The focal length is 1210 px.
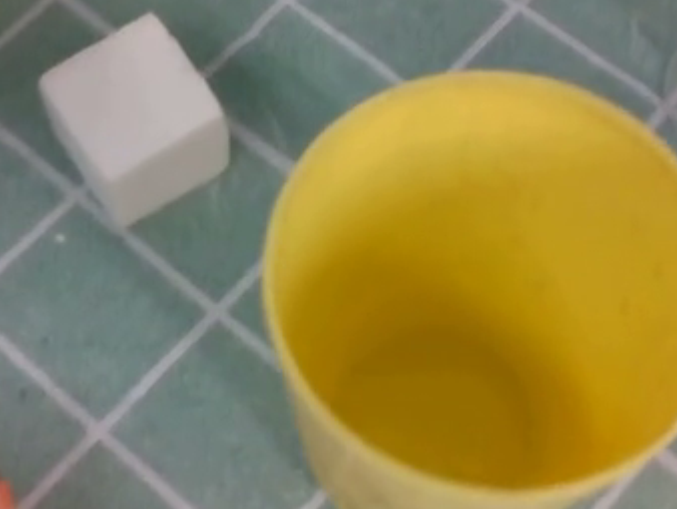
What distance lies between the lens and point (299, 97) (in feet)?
1.129

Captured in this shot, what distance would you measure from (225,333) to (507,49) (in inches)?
4.77

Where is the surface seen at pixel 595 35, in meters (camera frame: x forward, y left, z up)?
(0.363, -0.075, 0.064)

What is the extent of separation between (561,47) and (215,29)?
10.1cm

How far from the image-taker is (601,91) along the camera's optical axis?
358mm

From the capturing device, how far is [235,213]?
12.86 inches

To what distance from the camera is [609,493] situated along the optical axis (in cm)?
30.0

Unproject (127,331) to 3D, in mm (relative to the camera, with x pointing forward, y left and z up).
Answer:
(310, 55, -20)

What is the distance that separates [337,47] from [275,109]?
0.094 feet

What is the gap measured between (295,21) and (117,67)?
64 mm

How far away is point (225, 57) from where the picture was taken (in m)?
0.347

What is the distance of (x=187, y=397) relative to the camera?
303 mm

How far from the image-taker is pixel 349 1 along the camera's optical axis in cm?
36.1

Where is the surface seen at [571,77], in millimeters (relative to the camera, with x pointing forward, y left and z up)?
(359, -67, 51)

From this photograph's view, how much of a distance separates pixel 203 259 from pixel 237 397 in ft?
0.130

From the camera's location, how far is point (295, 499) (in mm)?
294

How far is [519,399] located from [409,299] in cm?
3.8

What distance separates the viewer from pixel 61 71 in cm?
31.3
